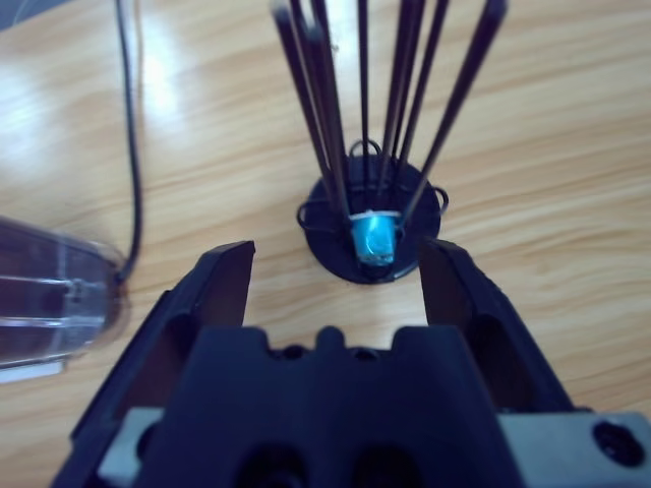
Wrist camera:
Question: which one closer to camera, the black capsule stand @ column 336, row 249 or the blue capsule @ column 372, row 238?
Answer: the blue capsule

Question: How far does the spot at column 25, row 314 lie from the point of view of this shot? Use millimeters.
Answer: around 176 mm

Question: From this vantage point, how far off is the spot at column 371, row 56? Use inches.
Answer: around 11.1 in

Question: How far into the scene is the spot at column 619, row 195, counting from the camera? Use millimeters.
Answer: around 236 mm

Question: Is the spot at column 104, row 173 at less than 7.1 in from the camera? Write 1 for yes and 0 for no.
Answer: 0

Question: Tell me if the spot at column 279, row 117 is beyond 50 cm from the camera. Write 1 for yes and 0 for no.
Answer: 0

